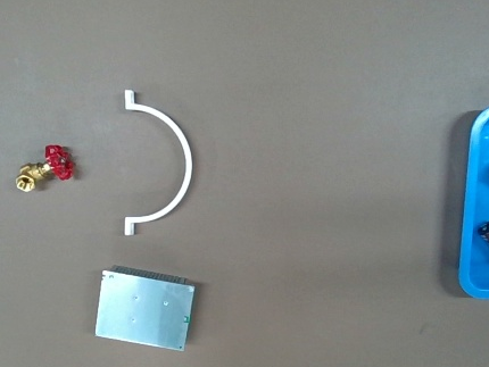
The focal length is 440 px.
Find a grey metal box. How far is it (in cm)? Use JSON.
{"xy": [146, 306], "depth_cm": 61.9}
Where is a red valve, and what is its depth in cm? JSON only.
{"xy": [57, 156], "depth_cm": 58.7}
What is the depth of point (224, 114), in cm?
61.0
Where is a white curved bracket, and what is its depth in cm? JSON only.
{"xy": [130, 105], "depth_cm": 59.6}
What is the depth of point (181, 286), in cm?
61.3
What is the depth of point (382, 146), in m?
0.609
